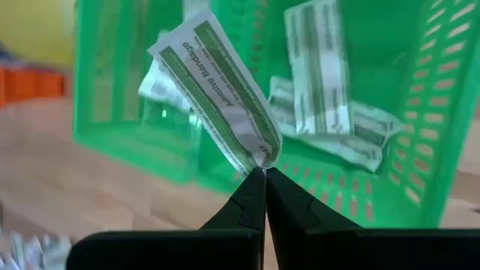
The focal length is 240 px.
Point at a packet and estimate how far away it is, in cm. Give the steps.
Position in the image: (317, 58)
Edges: (291, 71), (347, 65)
Apparent span = √((347 − 291)² + (71 − 65)²) = 56 px
Actual span ≈ 3.4 cm
Distance from the camera = focal length × actual span / apparent span = 240 × 3.4 / 56 = 14.6 cm
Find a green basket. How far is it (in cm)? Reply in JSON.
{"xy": [412, 44], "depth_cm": 13.4}
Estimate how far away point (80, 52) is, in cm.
17.2
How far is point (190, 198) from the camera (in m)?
0.219
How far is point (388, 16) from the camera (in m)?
0.138
